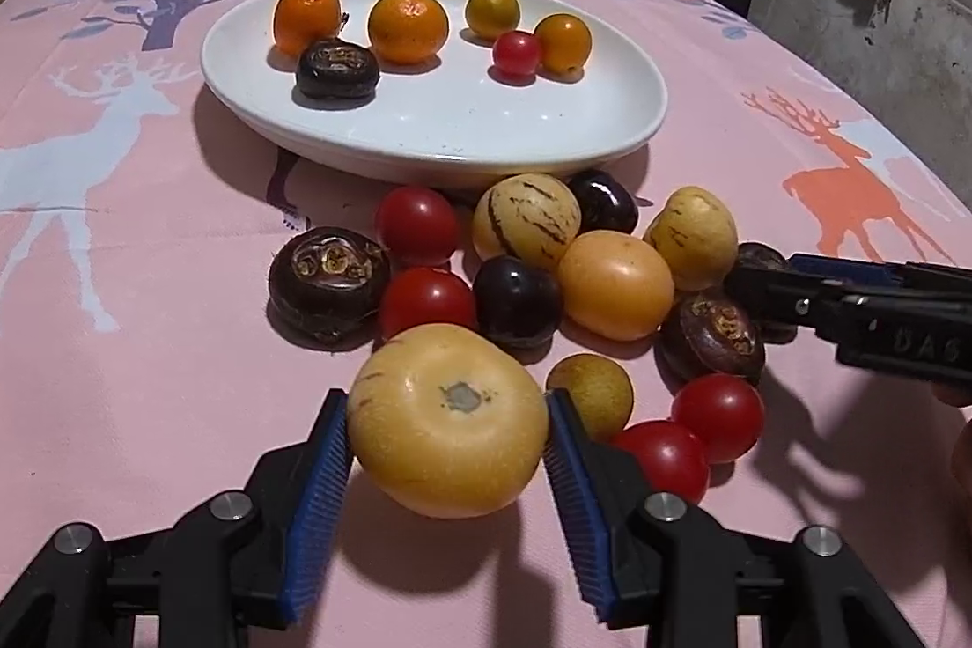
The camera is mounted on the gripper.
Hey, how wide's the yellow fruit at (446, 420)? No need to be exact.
~4 cm
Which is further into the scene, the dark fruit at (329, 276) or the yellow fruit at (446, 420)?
The dark fruit
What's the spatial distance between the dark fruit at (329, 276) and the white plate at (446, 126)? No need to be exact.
~13 cm
